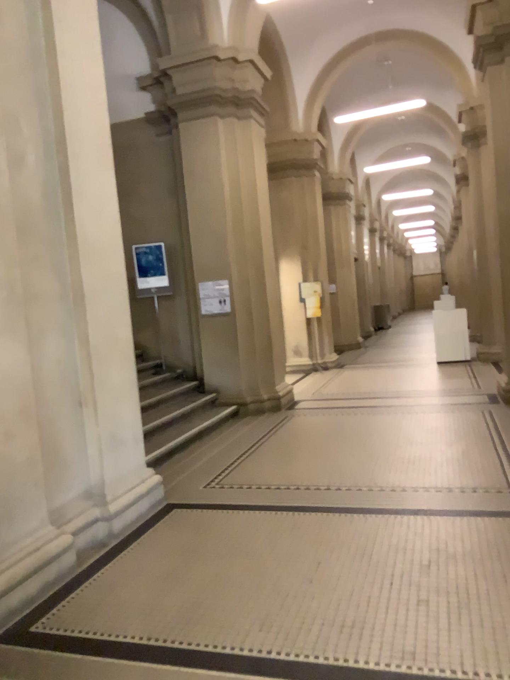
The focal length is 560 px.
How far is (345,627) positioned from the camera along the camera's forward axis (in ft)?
8.03

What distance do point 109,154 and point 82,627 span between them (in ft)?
9.99

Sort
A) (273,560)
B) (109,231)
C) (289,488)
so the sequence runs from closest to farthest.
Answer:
(273,560), (109,231), (289,488)

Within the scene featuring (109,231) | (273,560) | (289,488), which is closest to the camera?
(273,560)

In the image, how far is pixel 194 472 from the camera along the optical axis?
483 cm

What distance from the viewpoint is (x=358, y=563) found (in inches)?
119

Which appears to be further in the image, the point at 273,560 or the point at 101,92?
the point at 101,92

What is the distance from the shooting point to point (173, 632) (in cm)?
254

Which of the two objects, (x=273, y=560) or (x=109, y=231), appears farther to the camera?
(x=109, y=231)

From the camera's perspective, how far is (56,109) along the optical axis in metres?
3.60

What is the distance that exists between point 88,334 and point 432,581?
2556 millimetres

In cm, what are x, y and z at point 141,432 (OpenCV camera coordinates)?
(-88, 72, 427)

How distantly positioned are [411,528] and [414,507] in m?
0.33

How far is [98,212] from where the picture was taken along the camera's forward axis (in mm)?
3891

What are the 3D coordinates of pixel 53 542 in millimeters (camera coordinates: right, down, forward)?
(-1137, 1142, 3148)

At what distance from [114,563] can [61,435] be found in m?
0.83

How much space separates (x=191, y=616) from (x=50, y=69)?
10.9ft

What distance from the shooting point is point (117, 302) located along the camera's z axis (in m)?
3.98

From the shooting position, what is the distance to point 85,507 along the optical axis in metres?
3.56

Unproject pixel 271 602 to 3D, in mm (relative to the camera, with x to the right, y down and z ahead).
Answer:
(72, 1282, 2717)

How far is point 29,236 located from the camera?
3.30 meters

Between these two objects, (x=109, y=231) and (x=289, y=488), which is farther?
(x=289, y=488)

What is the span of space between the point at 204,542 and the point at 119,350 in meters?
1.43
